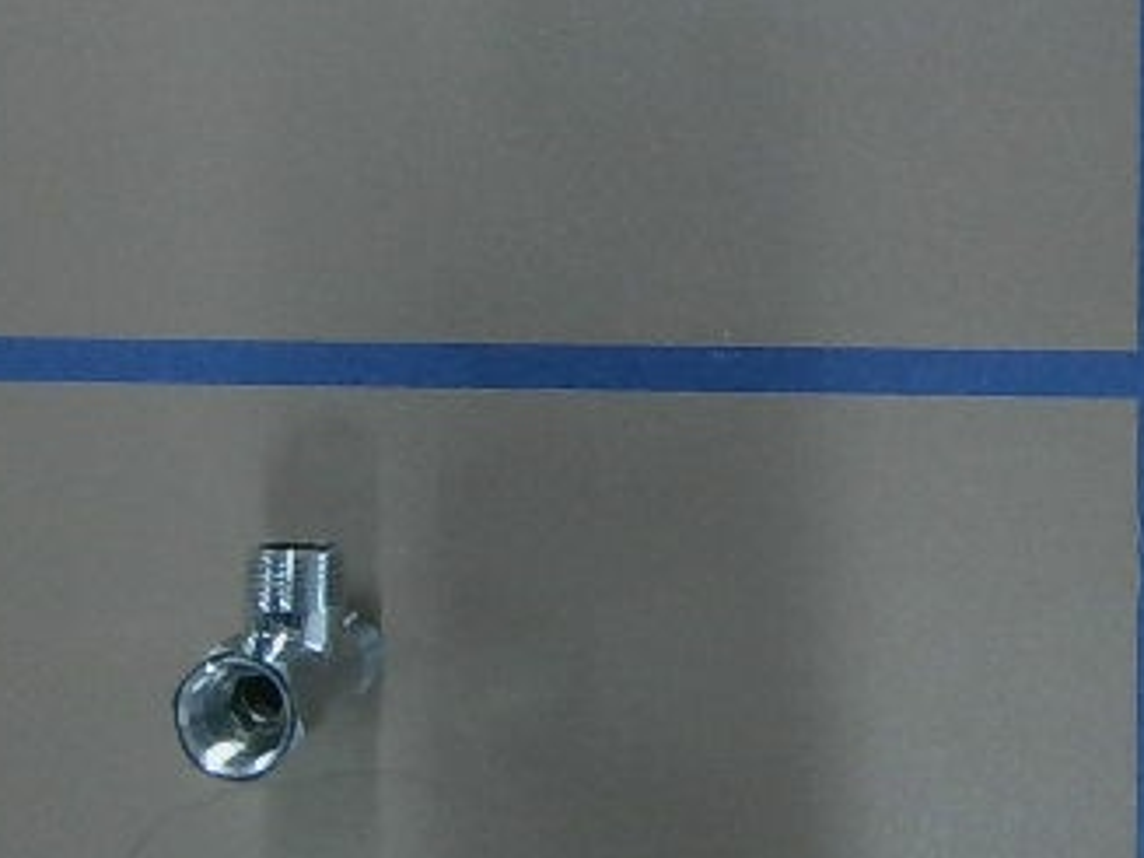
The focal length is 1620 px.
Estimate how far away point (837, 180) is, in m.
0.357
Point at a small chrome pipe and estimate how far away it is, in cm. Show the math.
Position in the image: (309, 653)
Edges: (223, 775), (339, 575)
Size in the image = √((339 - 223)² + (775 - 575)²) = 231 px
True size ≈ 4.5 cm
Depth = focal length × true size / size in the image = 1620 × 4.5 / 231 = 31.6 cm
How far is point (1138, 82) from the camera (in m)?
0.353
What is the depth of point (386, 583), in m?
0.362
